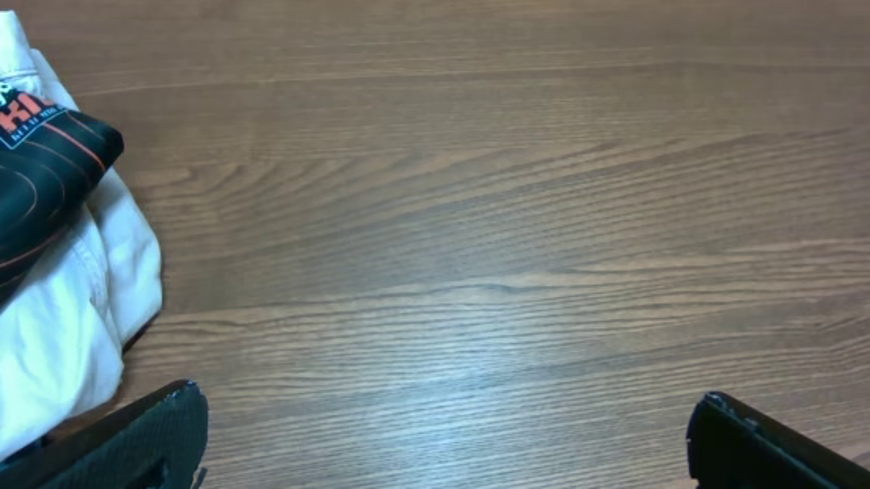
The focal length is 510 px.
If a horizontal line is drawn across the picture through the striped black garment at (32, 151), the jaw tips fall below it.
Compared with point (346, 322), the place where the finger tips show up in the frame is lower.
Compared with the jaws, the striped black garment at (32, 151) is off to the left.
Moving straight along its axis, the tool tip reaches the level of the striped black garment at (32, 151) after 197 mm.
